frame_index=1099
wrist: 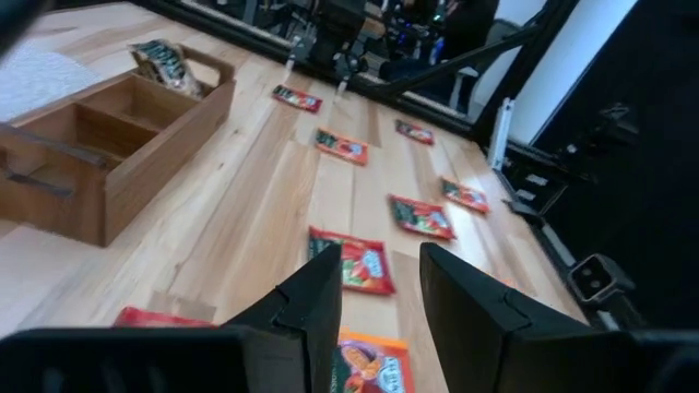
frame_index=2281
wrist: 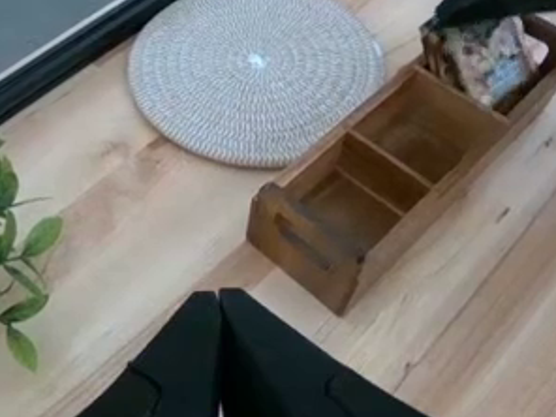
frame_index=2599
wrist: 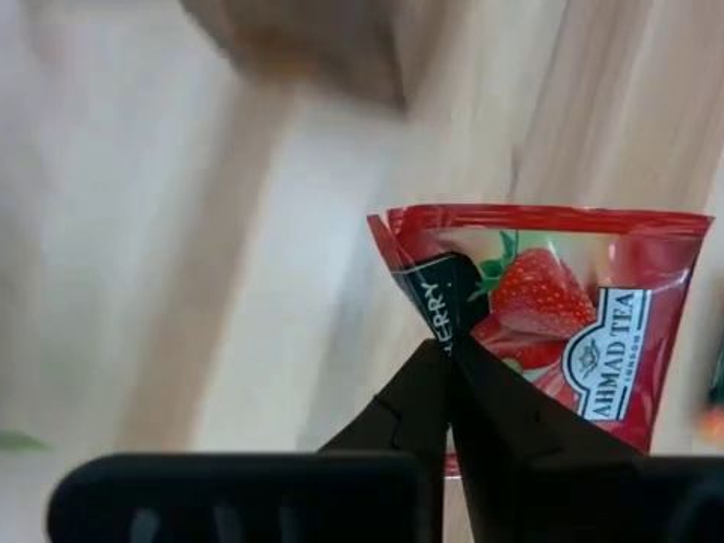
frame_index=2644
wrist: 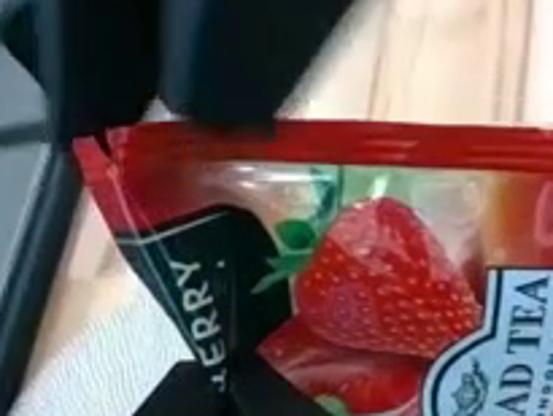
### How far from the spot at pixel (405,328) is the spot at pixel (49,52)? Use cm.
Close to 5.8 centimeters.

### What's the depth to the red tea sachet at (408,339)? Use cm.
It's 11.2 centimeters away.

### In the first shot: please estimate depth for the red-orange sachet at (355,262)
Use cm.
Approximately 30.8 centimeters.

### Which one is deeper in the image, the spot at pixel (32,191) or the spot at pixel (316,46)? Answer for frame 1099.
It's the spot at pixel (316,46).

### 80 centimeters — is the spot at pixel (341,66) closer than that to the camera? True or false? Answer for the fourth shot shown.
true

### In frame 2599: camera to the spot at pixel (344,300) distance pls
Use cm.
Depth: 20.5 centimeters.

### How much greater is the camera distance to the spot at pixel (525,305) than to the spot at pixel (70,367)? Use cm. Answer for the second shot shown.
About 6.2 centimeters further away.

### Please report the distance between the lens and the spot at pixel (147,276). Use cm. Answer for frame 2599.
Roughly 21.7 centimeters.

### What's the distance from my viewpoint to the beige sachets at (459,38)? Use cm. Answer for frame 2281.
Estimated at 42.7 centimeters.

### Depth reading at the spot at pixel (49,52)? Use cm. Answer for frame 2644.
11.5 centimeters from the camera.

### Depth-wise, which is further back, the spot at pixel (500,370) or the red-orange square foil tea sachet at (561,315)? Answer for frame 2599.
Probably the red-orange square foil tea sachet at (561,315).

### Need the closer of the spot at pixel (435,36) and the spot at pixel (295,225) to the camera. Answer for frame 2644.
I'd say the spot at pixel (295,225).

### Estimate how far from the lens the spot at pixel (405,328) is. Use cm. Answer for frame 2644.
Somewhere near 11.2 centimeters.

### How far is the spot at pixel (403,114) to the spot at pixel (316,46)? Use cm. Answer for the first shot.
Close to 21.5 centimeters.

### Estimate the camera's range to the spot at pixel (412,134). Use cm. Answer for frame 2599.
Looks like 20.2 centimeters.

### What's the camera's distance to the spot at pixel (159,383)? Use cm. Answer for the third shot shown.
The camera is 21.6 centimeters from the spot at pixel (159,383).

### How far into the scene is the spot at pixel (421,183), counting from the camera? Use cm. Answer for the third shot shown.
Approximately 20.1 centimeters.

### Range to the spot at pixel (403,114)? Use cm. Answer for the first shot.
72.3 centimeters or so.

